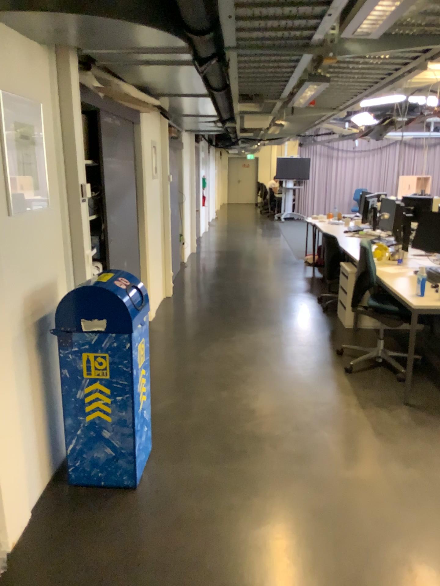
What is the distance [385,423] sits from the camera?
123 inches

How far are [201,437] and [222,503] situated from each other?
628 millimetres

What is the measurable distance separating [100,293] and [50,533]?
1.10 meters

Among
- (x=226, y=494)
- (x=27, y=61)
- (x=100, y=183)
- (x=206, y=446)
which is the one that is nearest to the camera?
(x=27, y=61)

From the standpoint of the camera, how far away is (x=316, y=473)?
2605 mm

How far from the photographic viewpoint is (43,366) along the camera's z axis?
98.8 inches

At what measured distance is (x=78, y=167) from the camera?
2672 millimetres

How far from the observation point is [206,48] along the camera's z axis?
213 cm

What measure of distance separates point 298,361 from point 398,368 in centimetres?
81

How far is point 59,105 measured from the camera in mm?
2539

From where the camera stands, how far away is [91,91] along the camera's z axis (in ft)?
10.4

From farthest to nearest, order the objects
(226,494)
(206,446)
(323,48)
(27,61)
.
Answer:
(206,446)
(226,494)
(27,61)
(323,48)

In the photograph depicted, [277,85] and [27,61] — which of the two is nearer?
[27,61]

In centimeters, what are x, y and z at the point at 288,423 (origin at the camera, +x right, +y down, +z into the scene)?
(45, 88, 312)

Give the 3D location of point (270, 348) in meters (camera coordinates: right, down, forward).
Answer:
(0.47, 0.56, 4.41)

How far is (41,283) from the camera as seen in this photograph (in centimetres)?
242

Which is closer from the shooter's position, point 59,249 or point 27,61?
point 27,61

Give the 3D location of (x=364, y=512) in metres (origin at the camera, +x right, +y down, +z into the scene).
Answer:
(0.70, 1.09, 2.32)

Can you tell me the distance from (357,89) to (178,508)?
109 inches

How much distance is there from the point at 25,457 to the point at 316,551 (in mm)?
1367

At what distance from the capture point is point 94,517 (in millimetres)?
2277

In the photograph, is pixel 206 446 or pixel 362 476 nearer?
pixel 362 476

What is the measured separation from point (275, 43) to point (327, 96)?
1550 mm
